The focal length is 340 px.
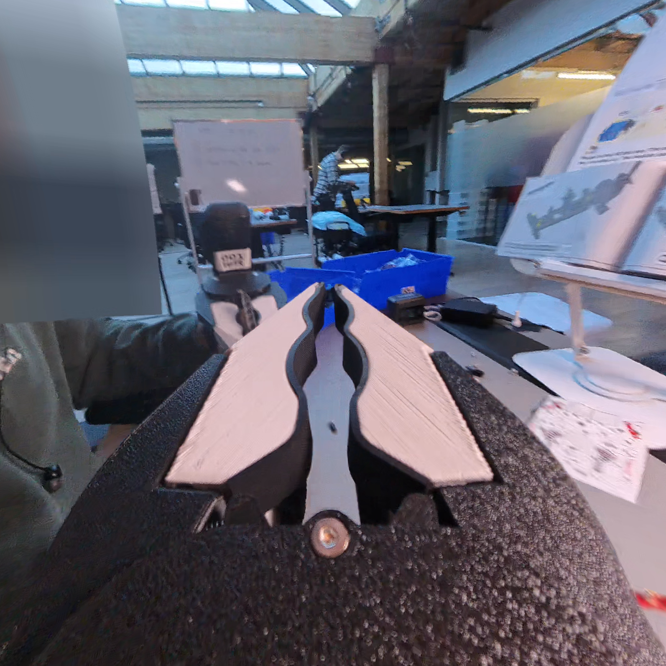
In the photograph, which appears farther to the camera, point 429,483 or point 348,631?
point 429,483

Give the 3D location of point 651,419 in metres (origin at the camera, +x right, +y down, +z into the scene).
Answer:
(0.368, 0.099, 0.393)

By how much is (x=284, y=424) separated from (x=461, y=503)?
38 millimetres

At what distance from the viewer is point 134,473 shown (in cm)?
6.6

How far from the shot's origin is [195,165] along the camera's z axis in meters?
2.354

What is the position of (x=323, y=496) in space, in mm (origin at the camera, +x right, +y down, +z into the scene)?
(-9, 157, 332)

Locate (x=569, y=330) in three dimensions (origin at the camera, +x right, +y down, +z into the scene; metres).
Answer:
(0.870, -0.013, 1.238)

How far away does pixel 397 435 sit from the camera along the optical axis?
7.3 centimetres

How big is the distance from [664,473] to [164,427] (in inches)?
17.70

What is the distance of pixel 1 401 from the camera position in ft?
0.902

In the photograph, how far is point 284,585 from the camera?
0.157 feet

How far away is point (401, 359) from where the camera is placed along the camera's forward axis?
0.094 metres

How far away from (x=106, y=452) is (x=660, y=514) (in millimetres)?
562

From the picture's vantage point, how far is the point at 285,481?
0.072 meters

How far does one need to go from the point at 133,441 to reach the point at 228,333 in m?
0.235

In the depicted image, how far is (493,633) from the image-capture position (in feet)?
0.144

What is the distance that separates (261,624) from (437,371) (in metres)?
0.065

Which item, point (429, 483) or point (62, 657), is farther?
point (429, 483)

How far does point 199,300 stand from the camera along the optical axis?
1.131 feet

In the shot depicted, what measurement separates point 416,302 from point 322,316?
0.598m
